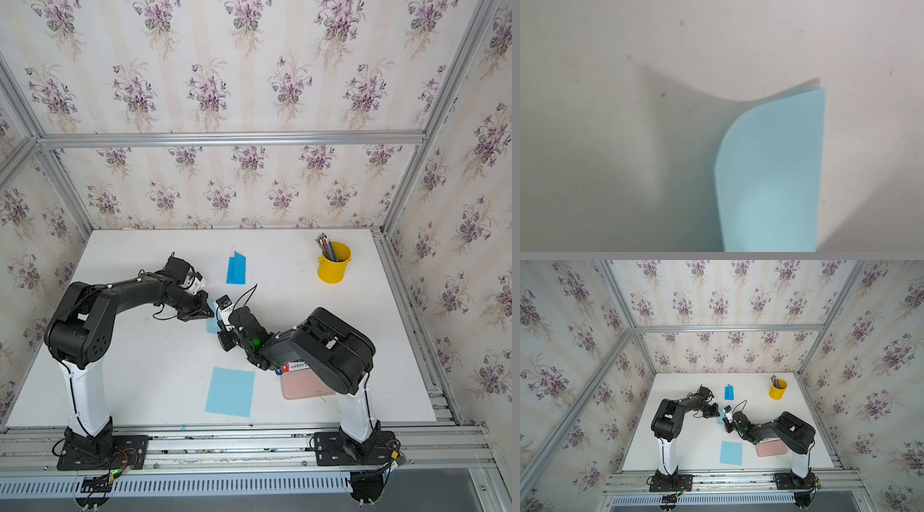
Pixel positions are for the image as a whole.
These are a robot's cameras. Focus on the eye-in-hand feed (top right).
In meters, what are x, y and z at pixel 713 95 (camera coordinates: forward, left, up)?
(0.072, 0.002, 0.007)

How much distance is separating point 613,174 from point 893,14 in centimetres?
10.9

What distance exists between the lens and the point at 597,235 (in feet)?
0.22

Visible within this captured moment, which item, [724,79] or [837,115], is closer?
[724,79]

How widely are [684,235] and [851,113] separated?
0.242 feet

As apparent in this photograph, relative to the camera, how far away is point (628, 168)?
0.07 meters

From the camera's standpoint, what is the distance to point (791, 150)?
0.09m

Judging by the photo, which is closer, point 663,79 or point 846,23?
point 663,79

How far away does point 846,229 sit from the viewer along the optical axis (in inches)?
5.20

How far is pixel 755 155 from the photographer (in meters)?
0.09

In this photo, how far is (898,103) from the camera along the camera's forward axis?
12.8 centimetres

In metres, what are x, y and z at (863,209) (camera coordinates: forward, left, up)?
(0.137, -0.070, -0.038)

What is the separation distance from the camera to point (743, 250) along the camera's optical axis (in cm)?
9.4

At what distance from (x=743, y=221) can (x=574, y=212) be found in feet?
0.16

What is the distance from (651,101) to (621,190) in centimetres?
2.0

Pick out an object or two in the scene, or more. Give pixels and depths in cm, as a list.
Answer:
- paper (769, 199): 9.5 cm

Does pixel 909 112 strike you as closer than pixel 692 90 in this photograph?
No

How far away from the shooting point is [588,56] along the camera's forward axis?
5.5 centimetres
